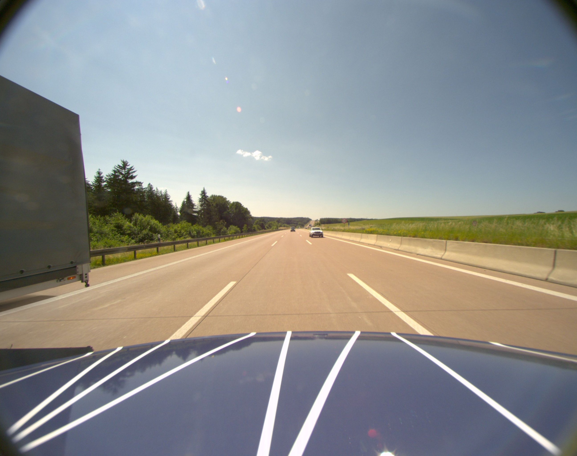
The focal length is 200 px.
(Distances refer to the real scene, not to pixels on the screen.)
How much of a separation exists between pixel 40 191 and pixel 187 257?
10567 millimetres

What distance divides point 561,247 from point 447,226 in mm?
4463

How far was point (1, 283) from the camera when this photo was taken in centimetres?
215

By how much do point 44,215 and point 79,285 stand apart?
1055mm

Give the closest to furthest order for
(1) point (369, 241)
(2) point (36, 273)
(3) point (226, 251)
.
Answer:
(2) point (36, 273) < (3) point (226, 251) < (1) point (369, 241)

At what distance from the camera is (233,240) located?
96.7 feet

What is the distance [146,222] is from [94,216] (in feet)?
156

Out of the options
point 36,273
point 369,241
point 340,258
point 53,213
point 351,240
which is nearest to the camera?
point 36,273

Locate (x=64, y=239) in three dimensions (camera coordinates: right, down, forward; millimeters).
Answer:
(-3091, 132, 2777)

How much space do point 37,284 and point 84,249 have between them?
26.1 inches

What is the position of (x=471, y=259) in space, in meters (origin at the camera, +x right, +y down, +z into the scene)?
(6.56, 1.06, 7.29)

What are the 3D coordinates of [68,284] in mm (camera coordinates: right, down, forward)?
(-3049, 741, 2790)

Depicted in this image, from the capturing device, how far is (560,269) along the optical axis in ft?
16.1

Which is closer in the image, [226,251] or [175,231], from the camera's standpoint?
[226,251]

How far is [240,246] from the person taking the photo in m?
18.9

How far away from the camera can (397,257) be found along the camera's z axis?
1050cm

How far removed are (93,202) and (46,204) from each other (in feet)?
2.10

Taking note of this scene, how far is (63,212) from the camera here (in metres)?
2.76

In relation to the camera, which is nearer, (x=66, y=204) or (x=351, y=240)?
(x=66, y=204)

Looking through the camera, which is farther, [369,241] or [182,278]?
[369,241]

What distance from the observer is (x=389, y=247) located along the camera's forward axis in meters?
13.3

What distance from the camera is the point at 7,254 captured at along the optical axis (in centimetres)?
221

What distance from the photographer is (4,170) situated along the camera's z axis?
222 centimetres
